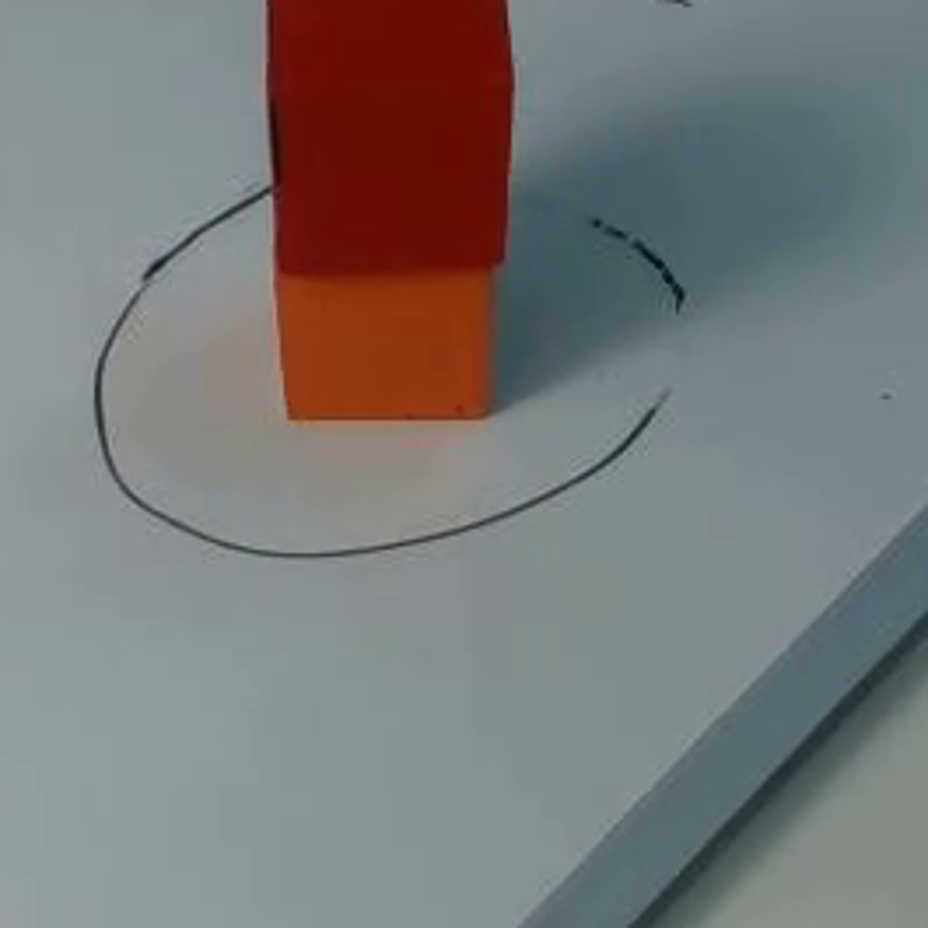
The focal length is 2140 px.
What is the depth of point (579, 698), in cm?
46.4
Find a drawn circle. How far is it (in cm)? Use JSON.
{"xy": [204, 453], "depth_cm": 51.1}
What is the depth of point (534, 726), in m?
0.461
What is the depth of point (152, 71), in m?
0.600
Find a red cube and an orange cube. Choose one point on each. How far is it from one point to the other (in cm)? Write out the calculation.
Red cube: at (393, 43), depth ~ 43.9 cm
Orange cube: at (376, 348), depth ~ 49.2 cm
Gap in the image plane ~ 5.1 cm
Depth gap = 49.2 - 43.9 = 5.3 cm
Straight-line distance = sqrt(gap in the image plane**2 + depth gap**2) = sqrt(5.1**2 + 5.3**2) = 7.4 cm
